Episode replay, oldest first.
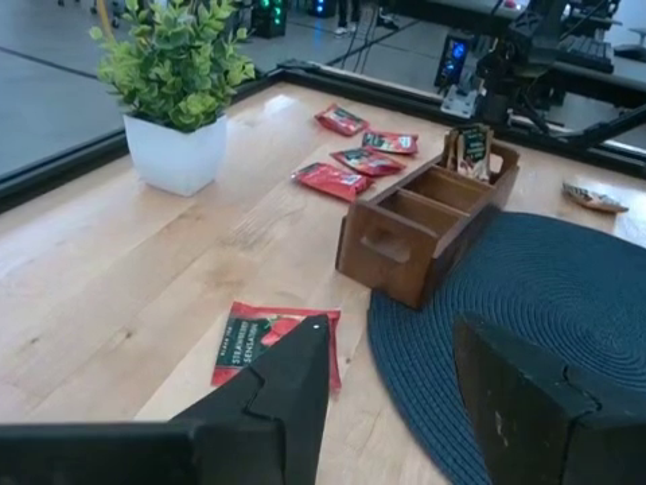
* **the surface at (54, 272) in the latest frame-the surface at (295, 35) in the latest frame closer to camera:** The surface at (54, 272) in the latest frame
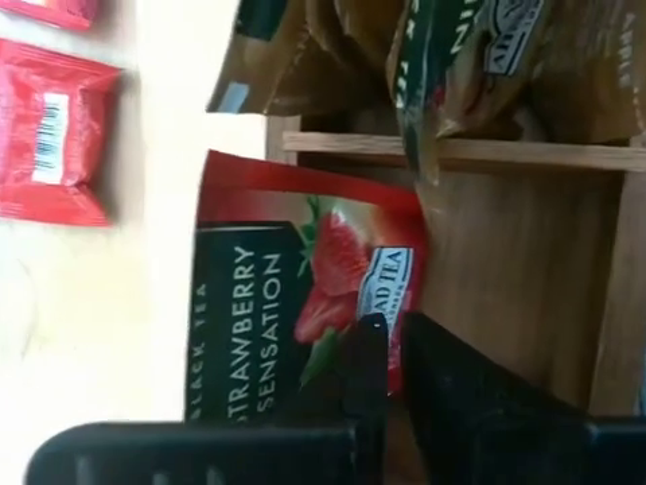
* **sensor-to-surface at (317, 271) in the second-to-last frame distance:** 35.6cm
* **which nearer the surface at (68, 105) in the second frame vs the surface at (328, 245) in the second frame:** The surface at (328, 245) in the second frame
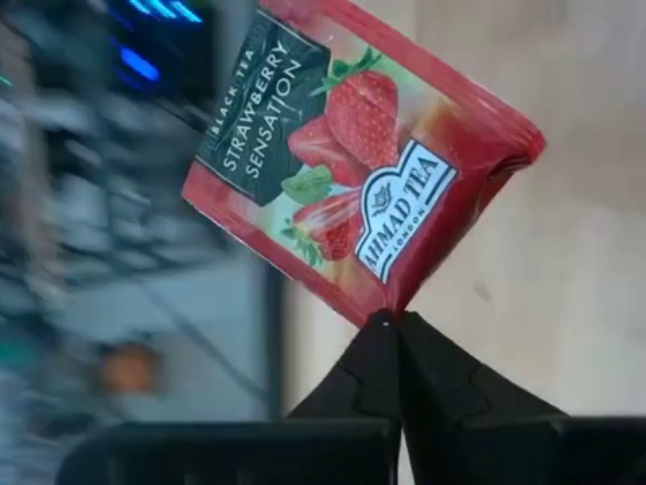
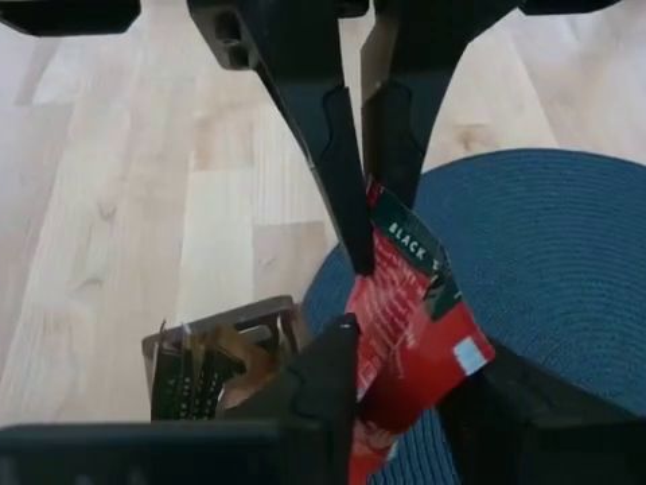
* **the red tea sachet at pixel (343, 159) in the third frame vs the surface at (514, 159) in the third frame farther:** The red tea sachet at pixel (343, 159) in the third frame
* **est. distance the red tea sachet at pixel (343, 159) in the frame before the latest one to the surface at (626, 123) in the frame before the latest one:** 11.3cm
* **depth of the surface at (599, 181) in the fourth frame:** 30.5cm
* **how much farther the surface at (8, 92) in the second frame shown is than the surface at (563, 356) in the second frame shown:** 4.1cm
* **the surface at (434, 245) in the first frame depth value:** 30.5cm
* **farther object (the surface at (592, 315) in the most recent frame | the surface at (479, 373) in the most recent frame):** The surface at (592, 315) in the most recent frame
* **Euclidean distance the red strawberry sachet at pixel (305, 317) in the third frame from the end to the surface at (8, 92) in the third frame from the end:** 14.0cm
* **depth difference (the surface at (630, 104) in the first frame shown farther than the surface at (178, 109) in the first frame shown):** 61.0cm
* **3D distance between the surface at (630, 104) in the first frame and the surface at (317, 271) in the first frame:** 101.1cm
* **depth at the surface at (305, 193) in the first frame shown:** 45.5cm
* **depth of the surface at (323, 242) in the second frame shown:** 9.1cm
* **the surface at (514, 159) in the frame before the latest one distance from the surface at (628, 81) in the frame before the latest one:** 10.2cm
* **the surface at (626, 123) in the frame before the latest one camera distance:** 14.6cm
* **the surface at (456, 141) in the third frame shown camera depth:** 8.6cm
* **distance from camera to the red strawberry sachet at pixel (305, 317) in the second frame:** 8.8cm
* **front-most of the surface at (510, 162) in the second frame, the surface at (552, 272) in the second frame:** The surface at (510, 162) in the second frame
